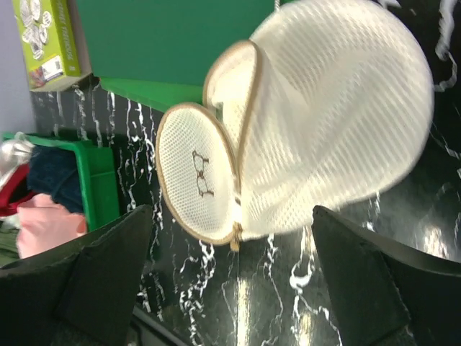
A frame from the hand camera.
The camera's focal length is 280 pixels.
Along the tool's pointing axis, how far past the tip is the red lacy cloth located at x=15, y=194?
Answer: 18 cm
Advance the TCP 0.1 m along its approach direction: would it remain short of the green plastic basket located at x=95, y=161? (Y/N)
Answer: Y
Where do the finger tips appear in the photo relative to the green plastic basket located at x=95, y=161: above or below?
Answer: below
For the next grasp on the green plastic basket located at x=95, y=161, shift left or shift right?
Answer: left
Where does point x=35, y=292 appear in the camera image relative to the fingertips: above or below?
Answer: below
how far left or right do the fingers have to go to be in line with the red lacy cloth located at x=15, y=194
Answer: left: 34 cm
